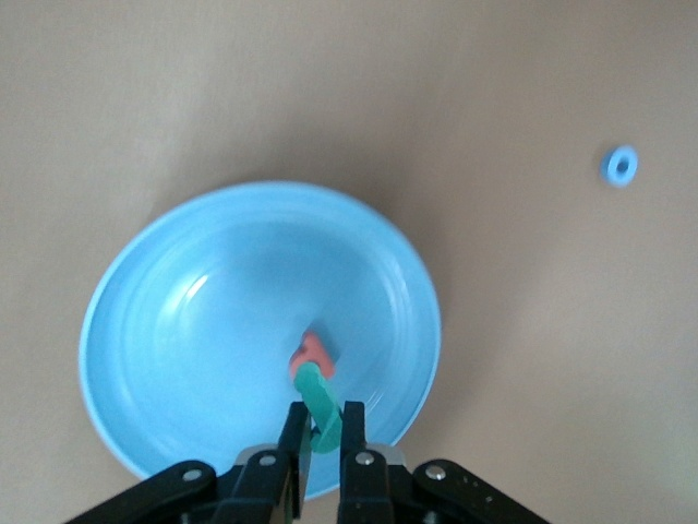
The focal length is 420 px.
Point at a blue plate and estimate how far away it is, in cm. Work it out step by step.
Position in the image: (202, 310)
Endpoints: (80, 354), (434, 294)
Span in the image = √((434 − 80)² + (354 − 294)²) = 359 px
Actual span ≈ 19.1 cm
Distance from the camera = focal length × actual span ÷ span in the image = 420 × 19.1 ÷ 359 = 22.3 cm
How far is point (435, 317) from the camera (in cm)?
25.6
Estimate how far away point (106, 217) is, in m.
0.221
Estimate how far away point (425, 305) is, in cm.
25.7
